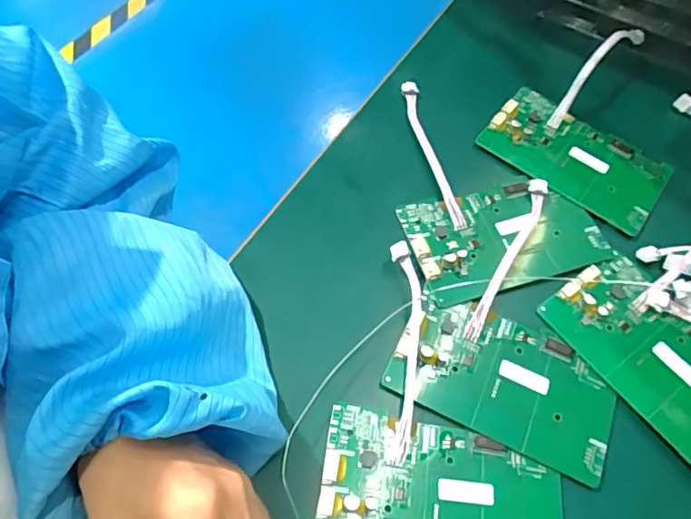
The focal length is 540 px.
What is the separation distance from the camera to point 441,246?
36.9cm

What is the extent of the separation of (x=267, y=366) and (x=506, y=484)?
0.150 meters

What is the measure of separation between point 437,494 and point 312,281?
0.147 metres

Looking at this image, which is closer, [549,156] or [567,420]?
[567,420]

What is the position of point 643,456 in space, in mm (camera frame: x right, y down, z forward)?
(172, 114, 315)

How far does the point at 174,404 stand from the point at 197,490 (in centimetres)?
3.8

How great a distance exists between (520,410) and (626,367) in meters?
0.074

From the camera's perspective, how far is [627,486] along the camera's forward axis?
30.6cm

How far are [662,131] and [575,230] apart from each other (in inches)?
5.43

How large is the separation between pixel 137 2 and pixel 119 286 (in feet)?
5.786

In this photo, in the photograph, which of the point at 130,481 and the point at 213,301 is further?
the point at 213,301

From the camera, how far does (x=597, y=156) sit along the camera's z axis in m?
0.417

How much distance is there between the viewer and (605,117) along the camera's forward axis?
0.439m

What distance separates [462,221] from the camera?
0.384 meters

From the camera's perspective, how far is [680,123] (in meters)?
0.446

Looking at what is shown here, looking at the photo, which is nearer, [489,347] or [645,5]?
[489,347]

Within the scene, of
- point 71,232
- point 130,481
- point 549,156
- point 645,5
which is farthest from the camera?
point 645,5

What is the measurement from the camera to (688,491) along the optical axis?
12.14 inches

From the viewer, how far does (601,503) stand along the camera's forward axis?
300 millimetres

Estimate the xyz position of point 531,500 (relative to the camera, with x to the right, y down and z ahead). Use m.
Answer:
(0.102, 0.132, 0.299)

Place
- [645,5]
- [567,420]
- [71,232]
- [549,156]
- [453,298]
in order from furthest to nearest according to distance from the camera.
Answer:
1. [645,5]
2. [549,156]
3. [453,298]
4. [567,420]
5. [71,232]

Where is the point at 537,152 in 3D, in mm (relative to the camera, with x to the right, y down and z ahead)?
(146, -81, 415)

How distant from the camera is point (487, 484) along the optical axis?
0.301 m
